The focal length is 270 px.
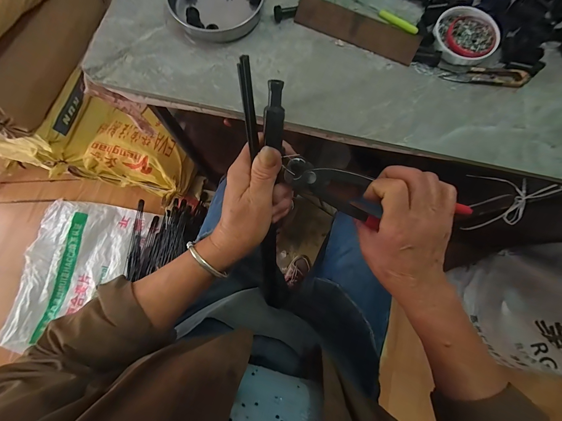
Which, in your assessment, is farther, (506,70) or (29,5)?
(29,5)

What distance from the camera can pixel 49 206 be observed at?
1144 mm

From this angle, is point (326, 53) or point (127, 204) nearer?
point (326, 53)

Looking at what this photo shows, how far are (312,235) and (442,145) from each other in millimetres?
765

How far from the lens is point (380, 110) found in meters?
0.374

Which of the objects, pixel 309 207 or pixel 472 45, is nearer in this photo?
pixel 472 45

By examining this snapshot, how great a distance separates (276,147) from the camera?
244 mm

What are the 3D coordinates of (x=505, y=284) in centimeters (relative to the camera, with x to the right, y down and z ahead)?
(64.9, 21.5, 76.7)

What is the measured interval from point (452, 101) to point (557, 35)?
0.203 m

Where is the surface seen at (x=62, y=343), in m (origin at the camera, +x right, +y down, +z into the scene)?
(-0.195, 0.119, 0.237)

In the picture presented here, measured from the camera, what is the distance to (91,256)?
1117 millimetres

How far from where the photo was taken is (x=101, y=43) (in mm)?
398

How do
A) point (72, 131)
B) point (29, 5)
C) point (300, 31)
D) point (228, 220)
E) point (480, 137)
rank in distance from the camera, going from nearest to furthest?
point (228, 220), point (480, 137), point (300, 31), point (29, 5), point (72, 131)

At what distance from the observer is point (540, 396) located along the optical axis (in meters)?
1.147

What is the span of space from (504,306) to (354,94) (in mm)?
789

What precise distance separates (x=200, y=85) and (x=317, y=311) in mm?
429

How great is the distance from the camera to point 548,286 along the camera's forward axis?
665mm

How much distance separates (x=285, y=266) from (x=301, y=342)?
2.212 feet

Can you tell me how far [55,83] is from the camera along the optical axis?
3.005 feet

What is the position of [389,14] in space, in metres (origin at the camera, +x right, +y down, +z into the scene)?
(0.166, -0.302, 0.407)

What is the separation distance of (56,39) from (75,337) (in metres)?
1.095

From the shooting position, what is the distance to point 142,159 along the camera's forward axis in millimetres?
955

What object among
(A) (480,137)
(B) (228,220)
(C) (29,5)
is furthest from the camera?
(C) (29,5)
